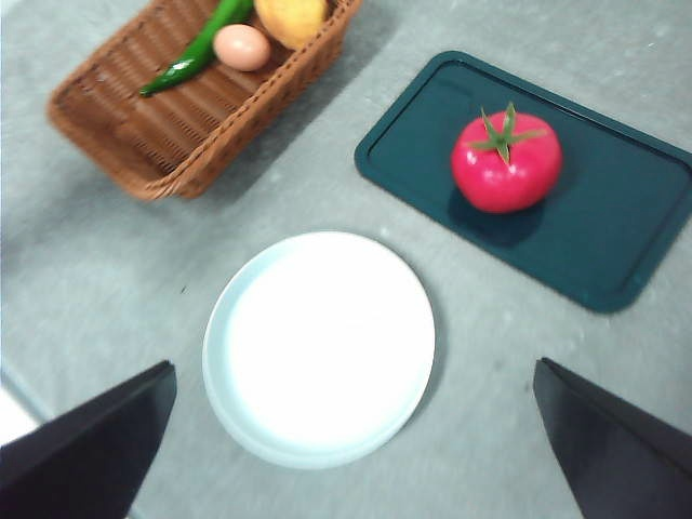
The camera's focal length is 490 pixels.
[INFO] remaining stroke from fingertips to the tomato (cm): 26.1
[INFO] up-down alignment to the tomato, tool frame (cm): 0.8 up
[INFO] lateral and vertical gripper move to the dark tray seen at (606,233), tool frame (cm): 20.2 to the right, 5.2 down
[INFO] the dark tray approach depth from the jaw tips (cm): 27.1
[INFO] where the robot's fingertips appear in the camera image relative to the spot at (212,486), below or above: above
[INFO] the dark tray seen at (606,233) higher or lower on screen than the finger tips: higher
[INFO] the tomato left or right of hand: right
